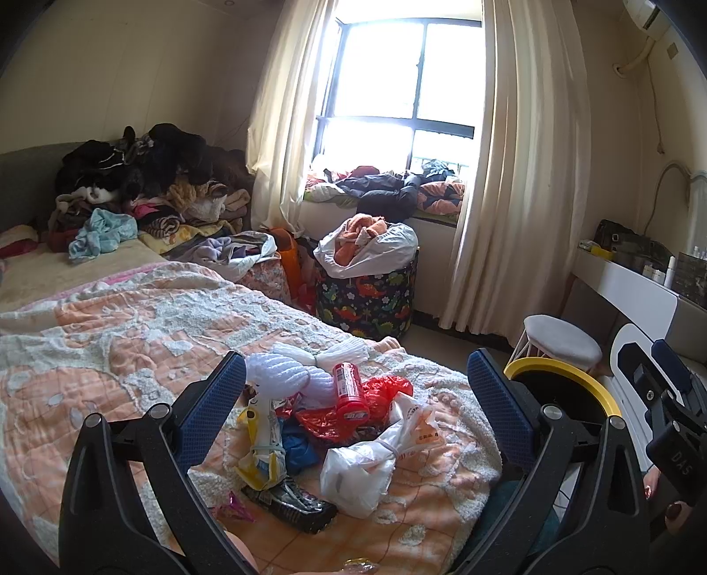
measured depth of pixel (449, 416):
33 centimetres
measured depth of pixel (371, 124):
217 centimetres
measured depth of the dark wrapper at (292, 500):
17 centimetres
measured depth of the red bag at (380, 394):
30 centimetres
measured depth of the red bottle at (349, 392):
28 centimetres
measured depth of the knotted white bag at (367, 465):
18 centimetres
